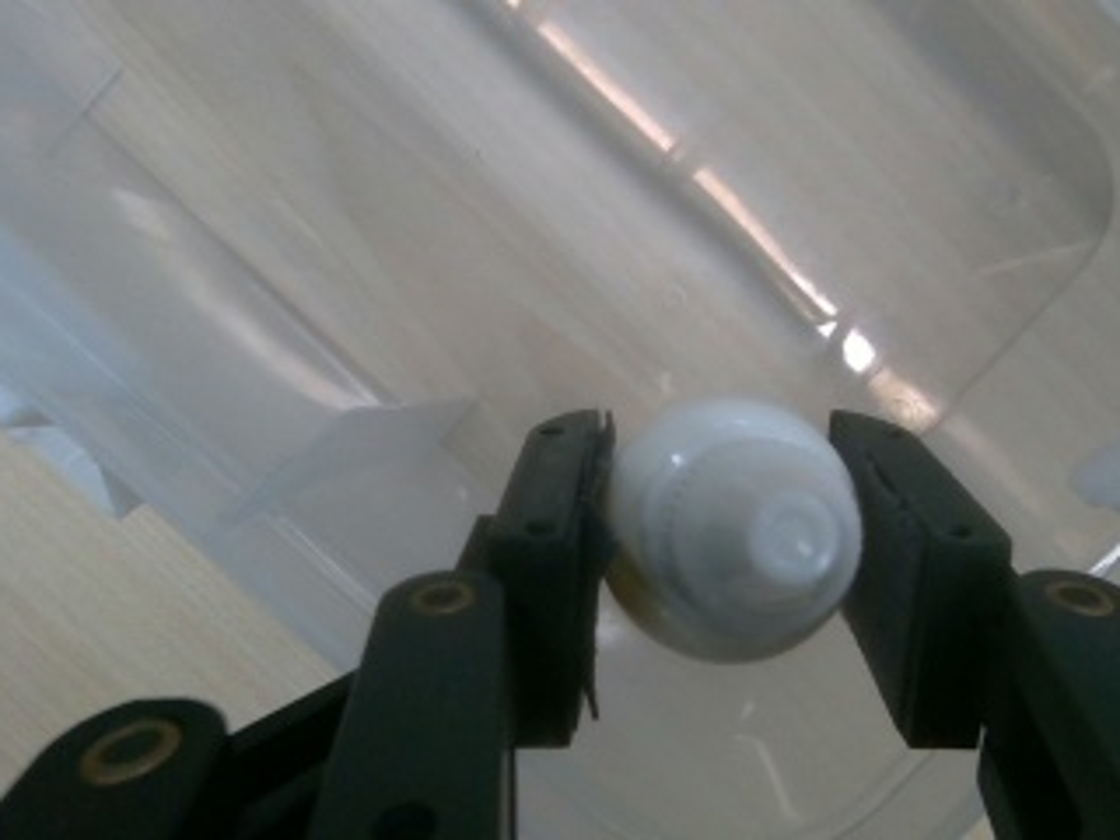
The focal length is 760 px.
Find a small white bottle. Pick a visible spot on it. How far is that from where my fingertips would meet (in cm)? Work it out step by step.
Where the fingertips would meet: pixel (702, 464), depth ≈ 11.2 cm
Small white bottle: pixel (740, 533), depth ≈ 7.9 cm
Forward = object depth − fingertip depth = 7.9 − 11.2 = -3.3 cm
Right of the fingertips ≈ 0.1 cm
Down from the fingertips ≈ 0.5 cm
Distance = √(forward² + right² + down²) = √((-3.3)² + 0.1² + 0.5²) = 3.3 cm
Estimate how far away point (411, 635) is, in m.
0.065
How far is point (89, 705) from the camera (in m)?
0.203
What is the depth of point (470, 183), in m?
0.195
